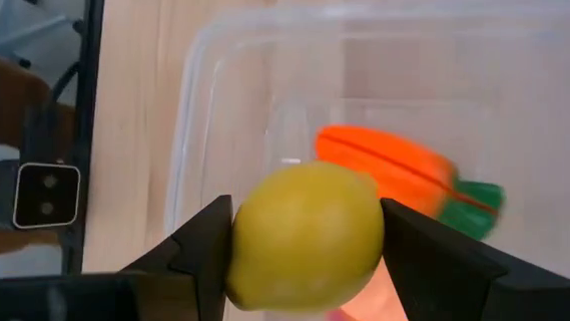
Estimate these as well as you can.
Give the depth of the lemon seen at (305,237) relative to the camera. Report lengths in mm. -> 87 millimeters
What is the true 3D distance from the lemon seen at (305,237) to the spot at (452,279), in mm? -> 35 millimeters
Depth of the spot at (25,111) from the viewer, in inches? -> 9 inches
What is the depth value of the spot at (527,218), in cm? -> 17 centimeters
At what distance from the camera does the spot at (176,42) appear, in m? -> 0.24 meters
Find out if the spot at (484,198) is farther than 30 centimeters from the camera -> No
